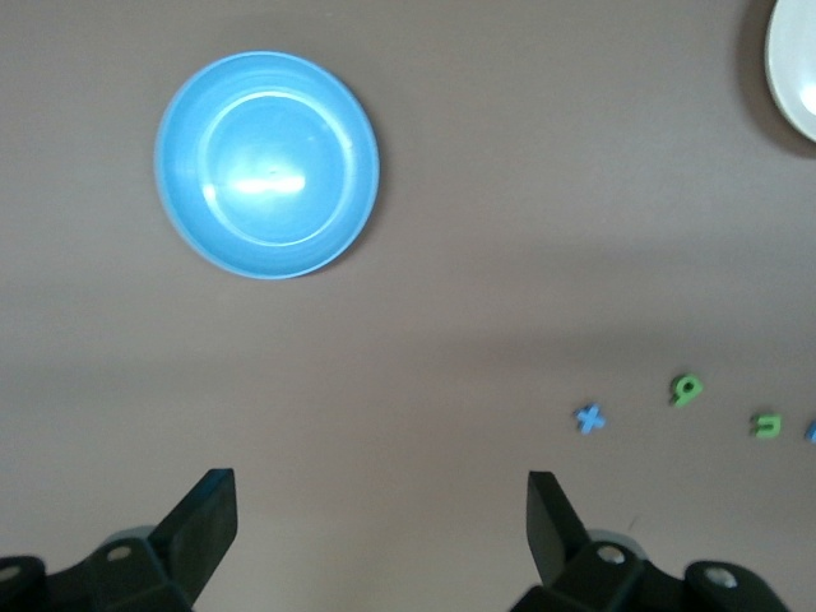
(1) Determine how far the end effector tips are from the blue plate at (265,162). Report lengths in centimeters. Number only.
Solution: 38.2
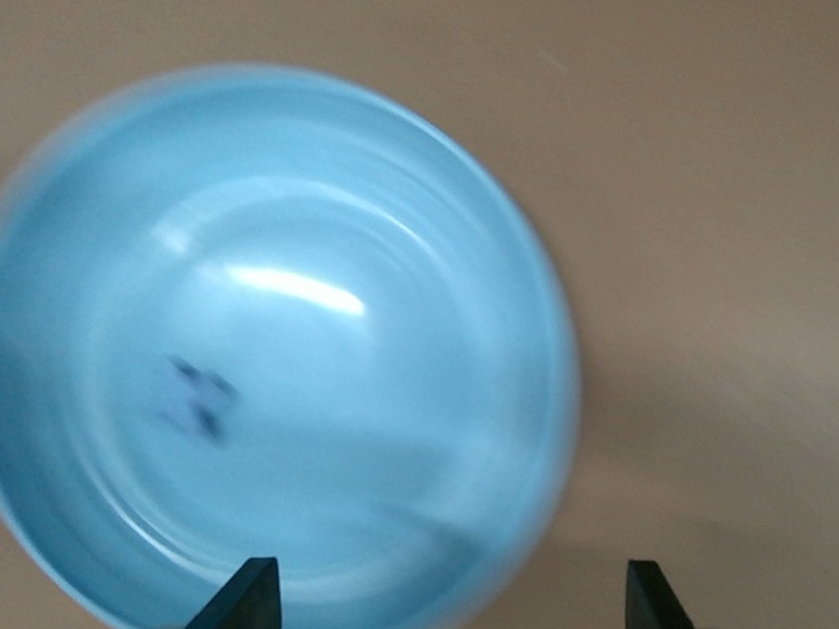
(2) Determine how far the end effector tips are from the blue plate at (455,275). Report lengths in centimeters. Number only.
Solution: 10.5
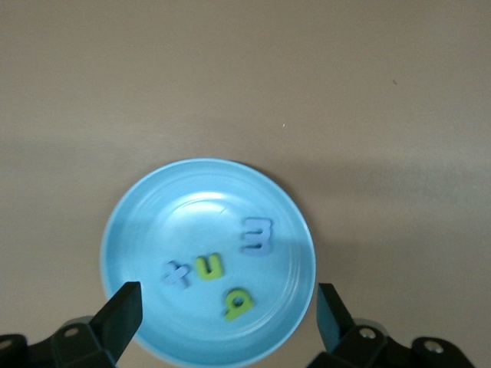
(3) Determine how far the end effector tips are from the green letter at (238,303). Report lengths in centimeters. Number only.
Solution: 13.9
